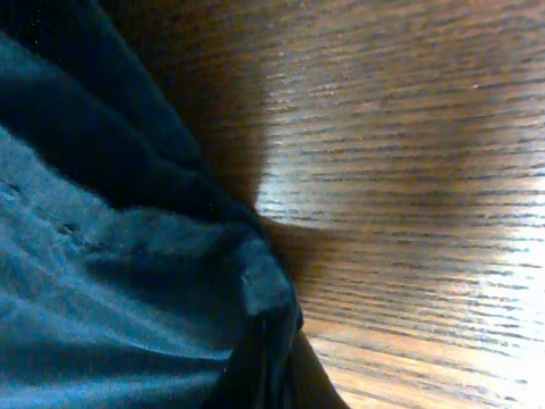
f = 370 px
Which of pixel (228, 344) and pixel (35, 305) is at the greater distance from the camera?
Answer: pixel (35, 305)
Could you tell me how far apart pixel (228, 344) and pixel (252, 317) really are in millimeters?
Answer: 17
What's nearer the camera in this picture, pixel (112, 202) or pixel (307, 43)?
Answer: pixel (307, 43)
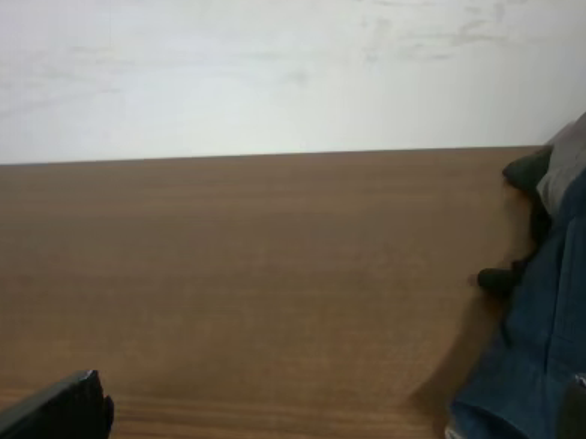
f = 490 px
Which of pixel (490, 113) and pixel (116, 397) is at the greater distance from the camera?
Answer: pixel (490, 113)
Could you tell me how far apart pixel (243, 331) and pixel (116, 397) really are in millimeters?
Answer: 93
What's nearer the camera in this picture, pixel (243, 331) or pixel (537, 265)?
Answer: pixel (537, 265)
